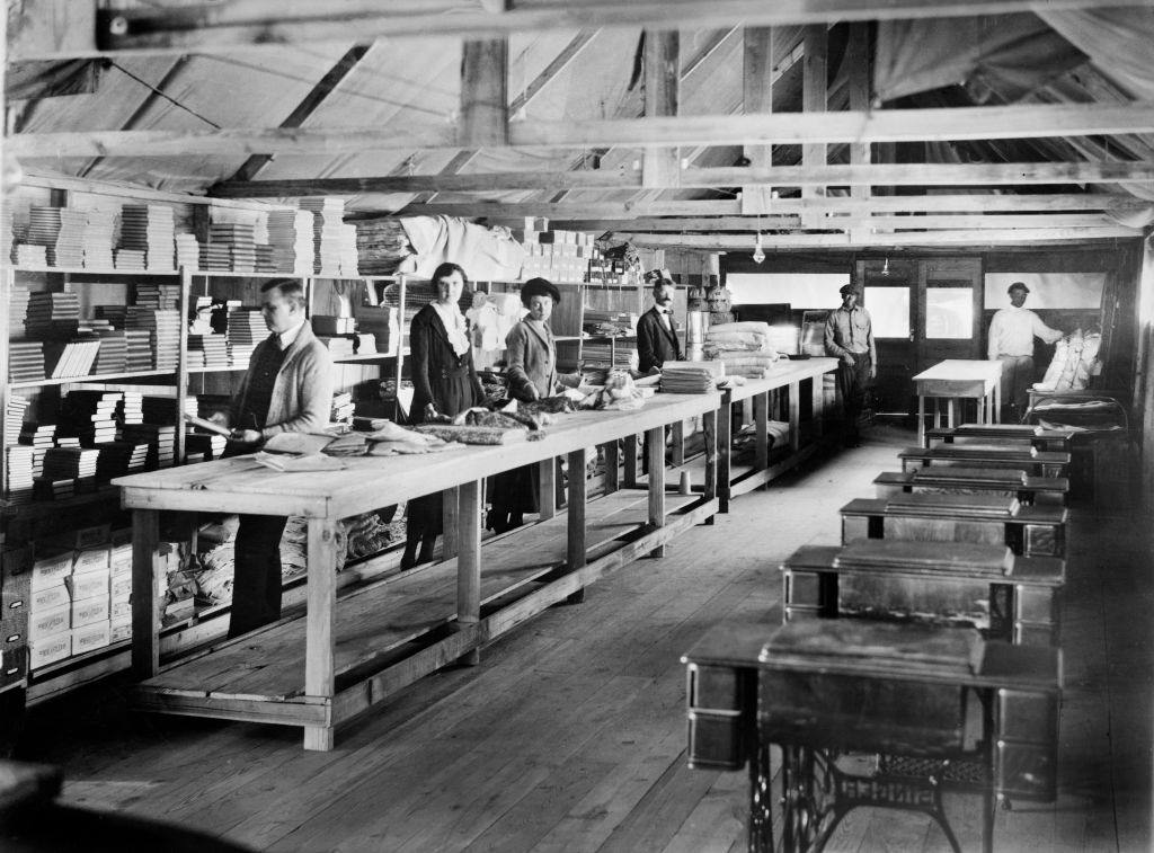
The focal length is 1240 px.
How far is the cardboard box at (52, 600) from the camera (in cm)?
547.3
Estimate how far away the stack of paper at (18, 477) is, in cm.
569.9
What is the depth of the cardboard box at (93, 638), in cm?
573.6
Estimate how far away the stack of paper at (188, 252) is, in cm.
671.1
